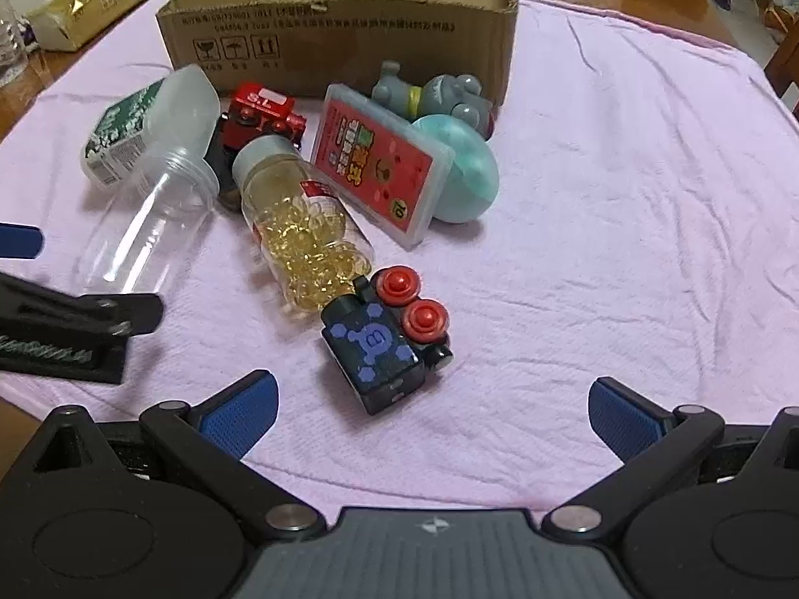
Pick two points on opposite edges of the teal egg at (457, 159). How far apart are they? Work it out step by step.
Real span: about 5.7 cm
Opposite edges: (447, 114), (472, 221)
Span in pixels = sqrt((472 - 447)^2 + (221 - 114)^2) = 110 px
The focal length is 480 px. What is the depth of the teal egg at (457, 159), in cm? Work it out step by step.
Depth = focal length * real span / span in pixels = 480 * 5.7 / 110 = 24.9 cm
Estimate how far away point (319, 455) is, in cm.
18.8
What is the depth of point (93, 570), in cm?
3.7
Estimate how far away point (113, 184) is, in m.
0.25
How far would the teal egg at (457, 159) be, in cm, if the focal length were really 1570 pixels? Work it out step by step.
Depth = focal length * real span / span in pixels = 1570 * 5.7 / 110 = 81.4 cm
